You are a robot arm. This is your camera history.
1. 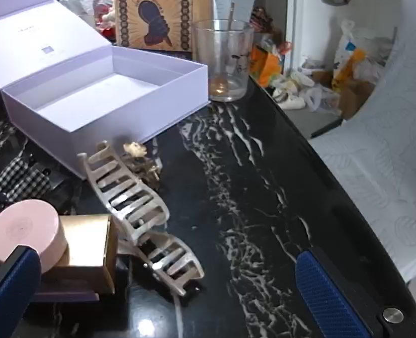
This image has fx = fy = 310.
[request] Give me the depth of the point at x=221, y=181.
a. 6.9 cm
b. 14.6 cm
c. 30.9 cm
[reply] c.
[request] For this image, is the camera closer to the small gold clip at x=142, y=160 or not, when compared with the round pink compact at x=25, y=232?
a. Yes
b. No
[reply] b.
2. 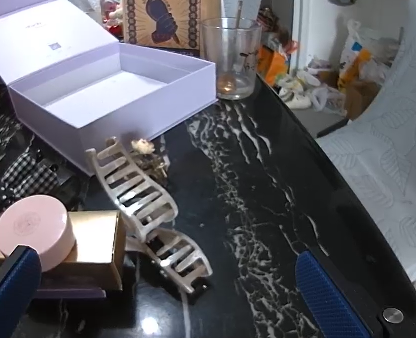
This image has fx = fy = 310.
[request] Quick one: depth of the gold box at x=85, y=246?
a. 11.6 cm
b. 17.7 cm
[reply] b.
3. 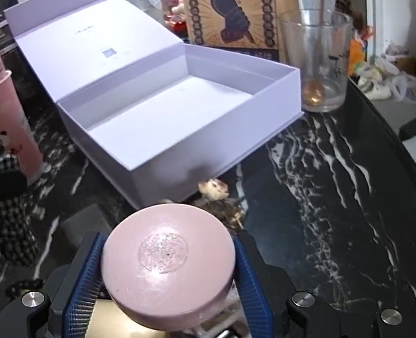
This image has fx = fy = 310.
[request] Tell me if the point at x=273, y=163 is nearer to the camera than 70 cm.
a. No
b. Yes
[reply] b.
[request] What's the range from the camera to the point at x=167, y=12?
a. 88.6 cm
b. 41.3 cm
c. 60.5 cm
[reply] c.
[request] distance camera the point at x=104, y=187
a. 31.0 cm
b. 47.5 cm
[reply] a.
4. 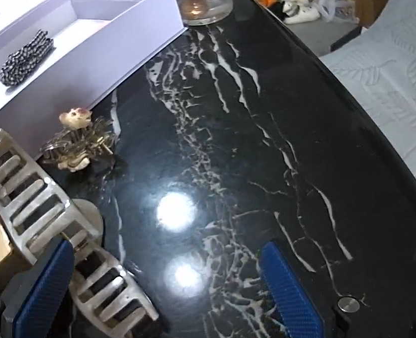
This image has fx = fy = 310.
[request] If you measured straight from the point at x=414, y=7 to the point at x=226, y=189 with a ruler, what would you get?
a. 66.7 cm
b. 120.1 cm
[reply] a.
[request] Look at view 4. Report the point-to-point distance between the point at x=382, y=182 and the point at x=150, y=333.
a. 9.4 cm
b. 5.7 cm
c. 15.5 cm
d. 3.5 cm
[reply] c.
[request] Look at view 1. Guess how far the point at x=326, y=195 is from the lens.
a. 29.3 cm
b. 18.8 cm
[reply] a.
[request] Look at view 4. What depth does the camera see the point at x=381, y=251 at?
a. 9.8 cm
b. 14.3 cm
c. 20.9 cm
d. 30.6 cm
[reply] b.
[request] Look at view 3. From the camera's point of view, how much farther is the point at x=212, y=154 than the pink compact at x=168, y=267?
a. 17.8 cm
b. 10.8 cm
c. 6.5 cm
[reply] a.
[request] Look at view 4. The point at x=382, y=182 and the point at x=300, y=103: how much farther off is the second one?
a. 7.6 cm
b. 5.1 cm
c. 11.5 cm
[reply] b.
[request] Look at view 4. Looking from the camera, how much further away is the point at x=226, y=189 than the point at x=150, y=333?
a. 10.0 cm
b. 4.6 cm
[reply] b.
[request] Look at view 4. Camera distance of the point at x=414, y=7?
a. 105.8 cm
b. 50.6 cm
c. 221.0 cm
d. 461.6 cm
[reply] b.
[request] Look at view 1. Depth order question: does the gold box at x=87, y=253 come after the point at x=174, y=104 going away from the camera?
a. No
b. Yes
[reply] a.
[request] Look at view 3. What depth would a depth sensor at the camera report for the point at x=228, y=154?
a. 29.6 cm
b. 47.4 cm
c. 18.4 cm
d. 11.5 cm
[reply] a.
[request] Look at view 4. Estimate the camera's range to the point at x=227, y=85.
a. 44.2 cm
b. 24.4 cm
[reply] b.
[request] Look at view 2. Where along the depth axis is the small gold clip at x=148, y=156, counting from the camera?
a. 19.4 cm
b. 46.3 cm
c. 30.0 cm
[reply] c.
